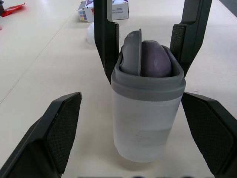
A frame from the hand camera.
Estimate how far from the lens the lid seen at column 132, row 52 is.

3.0 inches

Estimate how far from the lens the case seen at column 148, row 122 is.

3.2 inches

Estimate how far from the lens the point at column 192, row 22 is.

3.5 inches

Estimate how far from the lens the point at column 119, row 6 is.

12.6 inches

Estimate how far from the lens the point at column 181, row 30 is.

3.6 inches

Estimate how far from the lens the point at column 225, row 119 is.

2.5 inches

